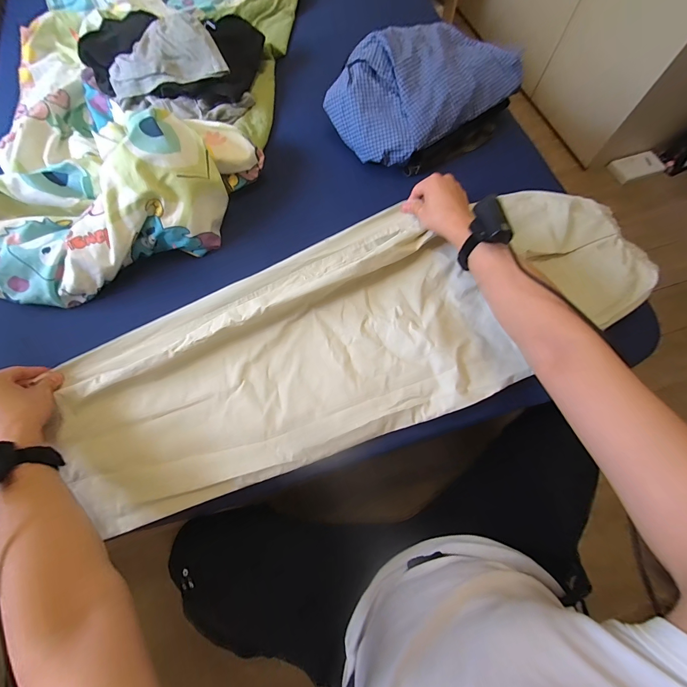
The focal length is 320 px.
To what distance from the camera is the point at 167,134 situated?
1.698 feet

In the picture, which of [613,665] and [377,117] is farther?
[377,117]

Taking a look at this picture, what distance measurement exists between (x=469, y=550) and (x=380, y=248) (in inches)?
19.69

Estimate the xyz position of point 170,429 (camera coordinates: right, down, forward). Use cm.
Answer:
(-25.3, 12.6, 46.4)

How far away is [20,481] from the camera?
1.110ft

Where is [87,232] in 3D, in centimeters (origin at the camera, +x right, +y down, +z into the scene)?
(-39.7, -17.3, 49.2)

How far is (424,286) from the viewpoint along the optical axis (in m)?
0.547

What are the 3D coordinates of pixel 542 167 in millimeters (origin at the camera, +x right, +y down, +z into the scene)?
(447, -395, 712)

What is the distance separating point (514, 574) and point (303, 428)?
1.158 feet

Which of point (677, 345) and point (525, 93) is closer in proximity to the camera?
point (677, 345)

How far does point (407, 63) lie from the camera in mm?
590

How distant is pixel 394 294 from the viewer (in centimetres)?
54.3

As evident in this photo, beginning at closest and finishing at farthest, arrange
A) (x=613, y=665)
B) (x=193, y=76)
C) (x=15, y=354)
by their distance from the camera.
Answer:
(x=613, y=665)
(x=15, y=354)
(x=193, y=76)

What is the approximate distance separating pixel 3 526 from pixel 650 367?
1.577m

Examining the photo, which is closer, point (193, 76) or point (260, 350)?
point (260, 350)

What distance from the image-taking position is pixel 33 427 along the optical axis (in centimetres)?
40.5

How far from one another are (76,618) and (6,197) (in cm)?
60.2

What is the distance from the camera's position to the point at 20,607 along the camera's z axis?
0.885ft

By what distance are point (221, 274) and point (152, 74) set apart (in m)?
0.397

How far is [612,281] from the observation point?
1.793ft

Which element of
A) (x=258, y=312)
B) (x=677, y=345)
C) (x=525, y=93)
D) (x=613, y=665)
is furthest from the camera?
(x=525, y=93)

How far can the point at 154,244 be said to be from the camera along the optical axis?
54.8cm

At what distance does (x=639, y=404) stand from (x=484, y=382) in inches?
7.81
